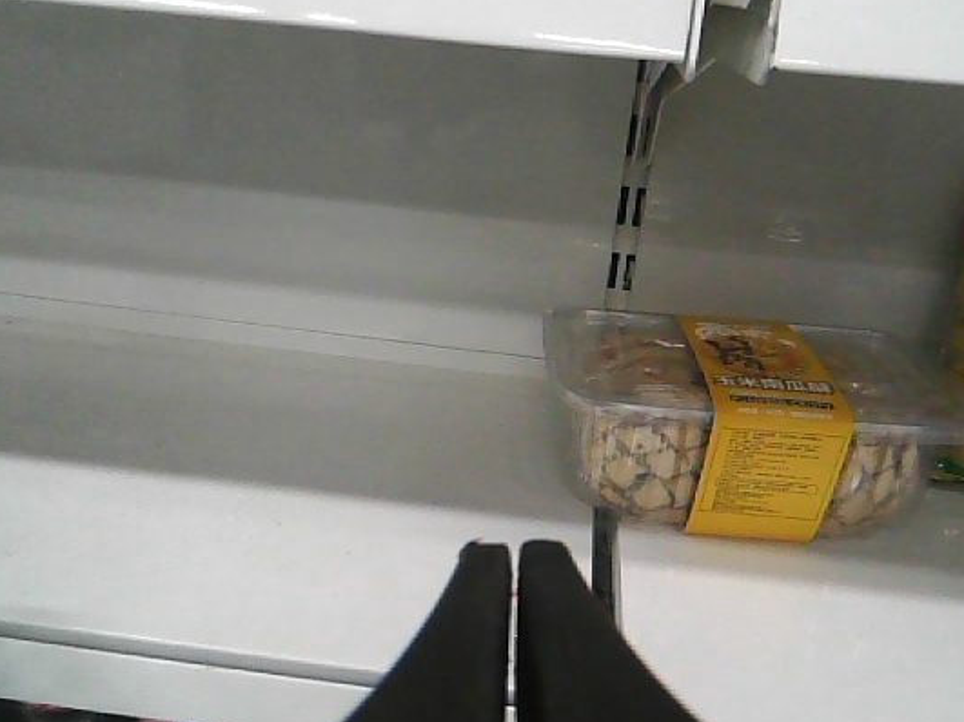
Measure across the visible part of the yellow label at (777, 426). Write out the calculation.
Actual span ≈ 7.1 cm
Endpoints: (712, 429), (852, 424)
Span in the image = sqrt((852 - 712)^2 + (429 - 424)^2) = 140 px
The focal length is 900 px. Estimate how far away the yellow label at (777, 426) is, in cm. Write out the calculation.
Depth = focal length * actual span / span in the image = 900 * 7.1 / 140 = 45.6 cm
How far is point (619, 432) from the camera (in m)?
0.488
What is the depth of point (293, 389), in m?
0.659
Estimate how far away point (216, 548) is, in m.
0.476
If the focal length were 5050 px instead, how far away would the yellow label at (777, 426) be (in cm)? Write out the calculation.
Depth = focal length * actual span / span in the image = 5050 * 7.1 / 140 = 256.1 cm
